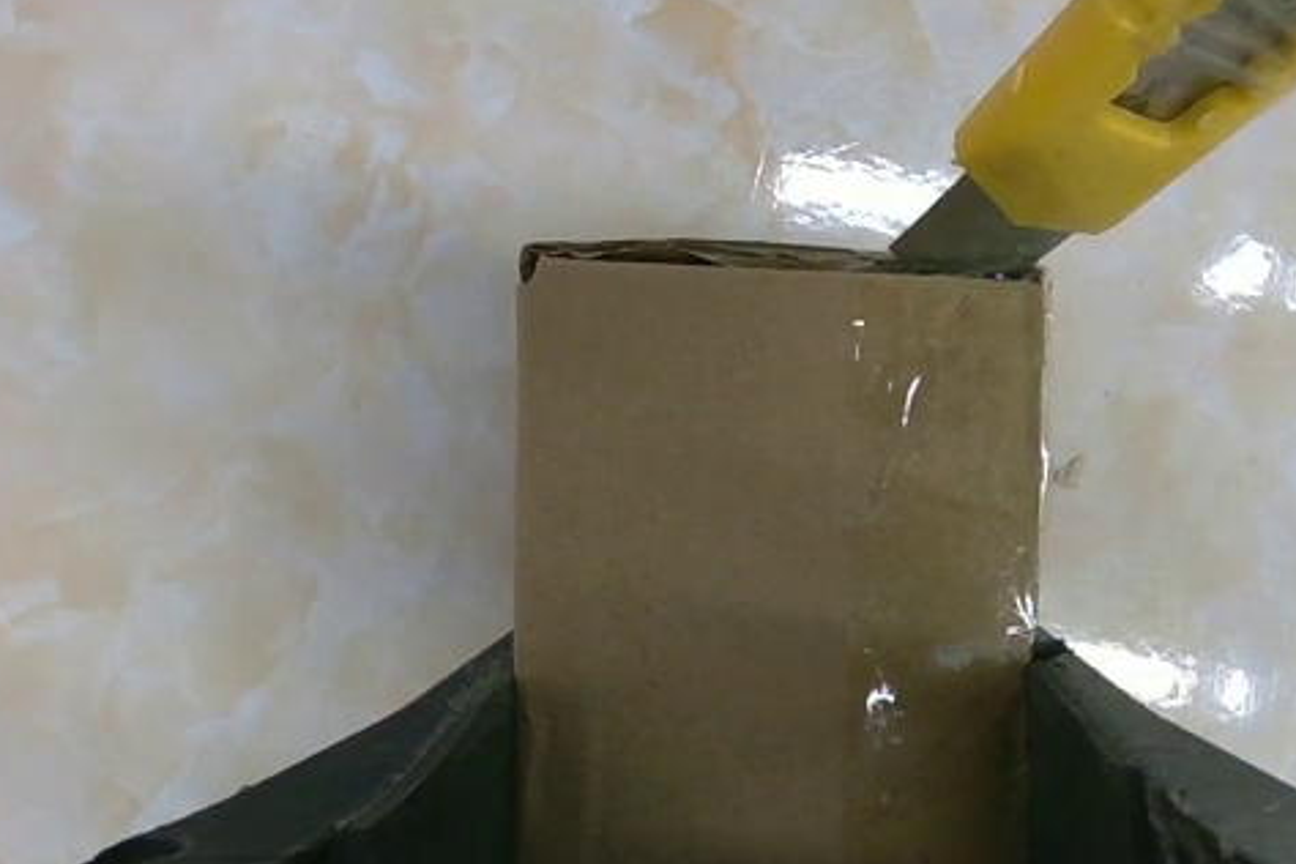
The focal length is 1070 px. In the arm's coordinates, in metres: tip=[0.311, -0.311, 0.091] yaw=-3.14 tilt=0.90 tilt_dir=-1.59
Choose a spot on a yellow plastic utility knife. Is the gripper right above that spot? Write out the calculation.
Yellow plastic utility knife: at (1166, 77)
Spot straight below the gripper: (775, 653)
Offset right in the picture ≈ 0.033 m
Offset up in the picture ≈ 0.056 m
Picture right, in the arm's axes = (cos(yaw), sin(yaw)) = (cos(-3.14), sin(-3.14)) = (-1.000, -0.002)
Picture up, in the arm's axes = (-sin(yaw), cos(yaw)) = (0.002, -1.000)
Move = offset right × picture right + offset up × picture up = 0.033 × (-1.000, -0.002) + 0.056 × (0.002, -1.000) = (-0.033, -0.056) m
Goal = tip + move = (0.311, -0.311) + (-0.033, -0.056) = (0.278, -0.367) m
Length of the move = √((-0.033)² + (-0.056)²) = 0.065 m
Lined up (within 0.02 m)? 0.065 ≥ 0.02, so no
